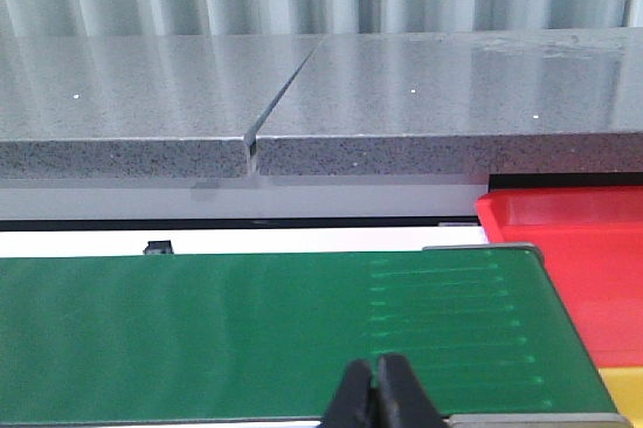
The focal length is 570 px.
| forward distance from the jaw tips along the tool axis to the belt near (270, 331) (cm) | 17 |
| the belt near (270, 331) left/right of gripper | left |
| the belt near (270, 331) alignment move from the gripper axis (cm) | 6 to the left, 8 down |
